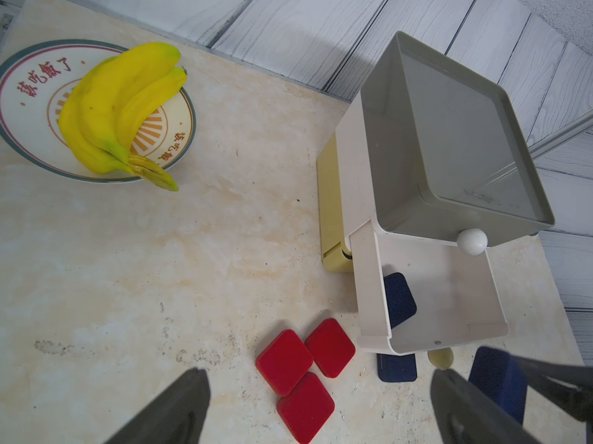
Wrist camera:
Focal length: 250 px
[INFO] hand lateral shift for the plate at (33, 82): Left: 33 cm
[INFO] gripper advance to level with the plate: 28 cm
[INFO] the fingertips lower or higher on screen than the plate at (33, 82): Lower
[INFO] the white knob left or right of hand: Right
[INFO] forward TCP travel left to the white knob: 17 cm
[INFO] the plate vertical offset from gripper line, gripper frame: Up: 11 cm
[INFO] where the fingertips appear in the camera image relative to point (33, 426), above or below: Above
